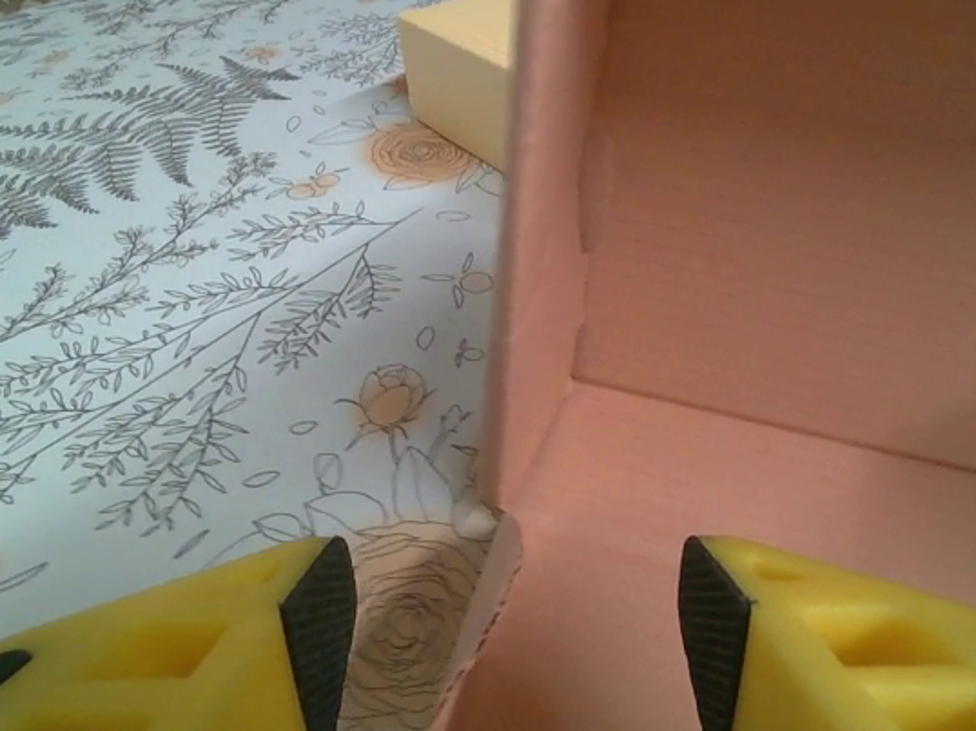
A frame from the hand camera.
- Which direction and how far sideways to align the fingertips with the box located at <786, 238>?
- Right by 0.050 meters.
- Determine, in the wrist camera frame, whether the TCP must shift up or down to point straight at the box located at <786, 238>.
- Up.
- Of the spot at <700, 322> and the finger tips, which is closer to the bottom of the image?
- The finger tips.
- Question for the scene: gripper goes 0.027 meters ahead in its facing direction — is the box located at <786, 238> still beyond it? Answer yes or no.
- Yes.
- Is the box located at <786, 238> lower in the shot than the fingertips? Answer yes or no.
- No.
